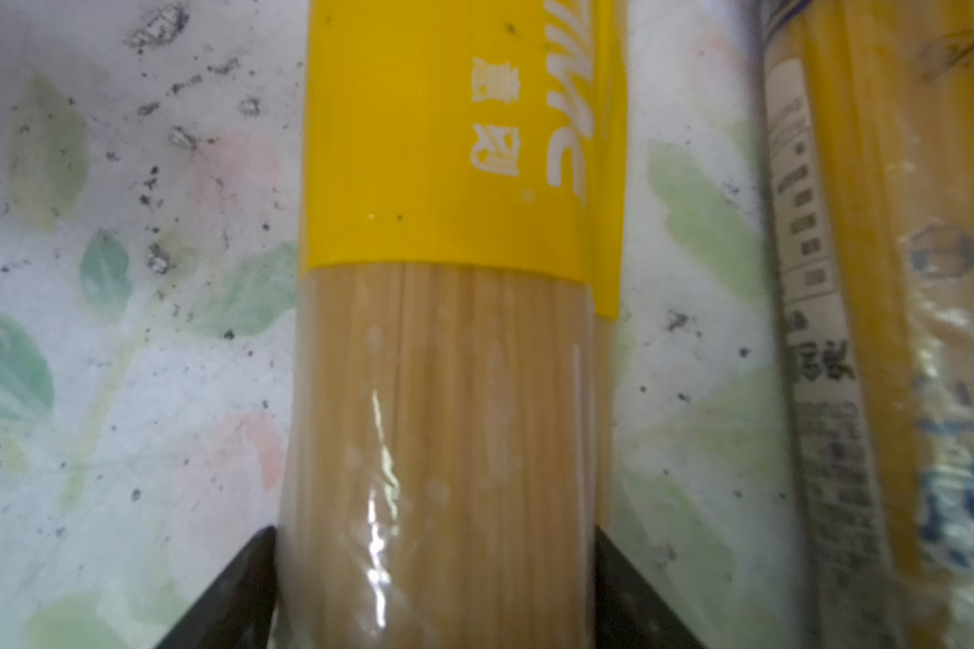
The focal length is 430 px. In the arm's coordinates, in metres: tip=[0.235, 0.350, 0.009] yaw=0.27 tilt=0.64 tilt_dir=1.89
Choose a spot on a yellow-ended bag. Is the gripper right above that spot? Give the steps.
Yellow-ended bag: at (455, 95)
Spot straight below the gripper: (421, 552)
Error right in the picture: about 0.007 m
Error up in the picture: about 0.083 m
Picture right, in the arm's axes = (cos(yaw), sin(yaw)) = (cos(0.27), sin(0.27)) = (0.964, 0.267)
Picture up, in the arm's axes = (-sin(yaw), cos(yaw)) = (-0.267, 0.964)
Move = error right * picture right + error up * picture up = 0.007 * (0.964, 0.267) + 0.083 * (-0.267, 0.964) = (-0.015, 0.082) m
New position = tip + move = (0.235, 0.350) + (-0.015, 0.082) = (0.220, 0.432) m
Distance to move = sqrt((-0.015)^2 + 0.082^2) = 0.083 m
Lined up (within 0.02 m)? 0.083 >= 0.02, so no
